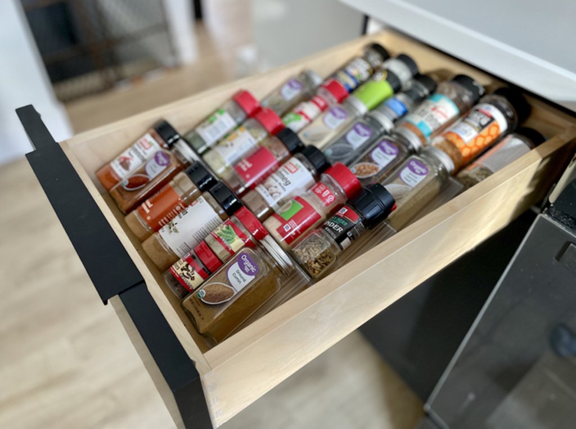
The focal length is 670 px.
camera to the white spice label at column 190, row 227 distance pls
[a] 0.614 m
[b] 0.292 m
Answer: [a] 0.614 m
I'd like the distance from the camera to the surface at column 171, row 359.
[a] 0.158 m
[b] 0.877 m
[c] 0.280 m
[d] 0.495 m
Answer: [d] 0.495 m
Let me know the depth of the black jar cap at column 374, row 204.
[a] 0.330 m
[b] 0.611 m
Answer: [b] 0.611 m
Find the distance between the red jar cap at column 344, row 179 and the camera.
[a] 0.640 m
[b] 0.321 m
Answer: [a] 0.640 m
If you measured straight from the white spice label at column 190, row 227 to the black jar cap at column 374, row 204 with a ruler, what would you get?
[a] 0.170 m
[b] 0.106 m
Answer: [a] 0.170 m
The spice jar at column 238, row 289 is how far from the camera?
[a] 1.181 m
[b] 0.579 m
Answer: [b] 0.579 m
